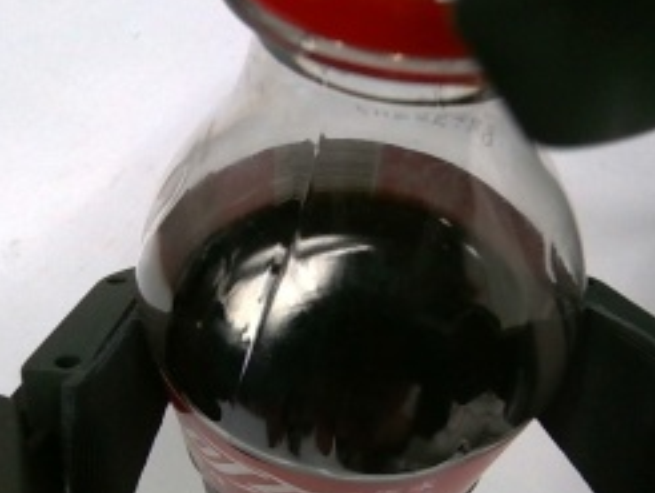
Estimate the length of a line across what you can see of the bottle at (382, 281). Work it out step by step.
Actual span ~ 6.5 cm
Endpoints: (139, 281), (581, 281)
Span in the image = 581 - 139 = 442 px
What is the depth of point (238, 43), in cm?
34.3
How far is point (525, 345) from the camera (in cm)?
7.6
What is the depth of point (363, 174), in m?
0.07
